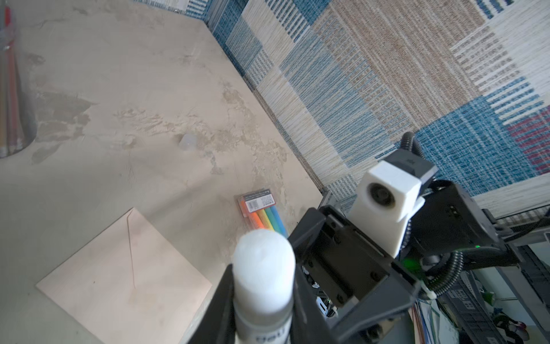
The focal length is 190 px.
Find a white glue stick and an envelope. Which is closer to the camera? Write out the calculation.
White glue stick: at (264, 261), depth ≈ 6.7 cm
Envelope: at (127, 285), depth ≈ 24.0 cm
Depths: 6.7 < 24.0
Answer: white glue stick
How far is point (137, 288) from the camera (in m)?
0.244
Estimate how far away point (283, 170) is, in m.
0.570
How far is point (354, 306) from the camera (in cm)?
13.5
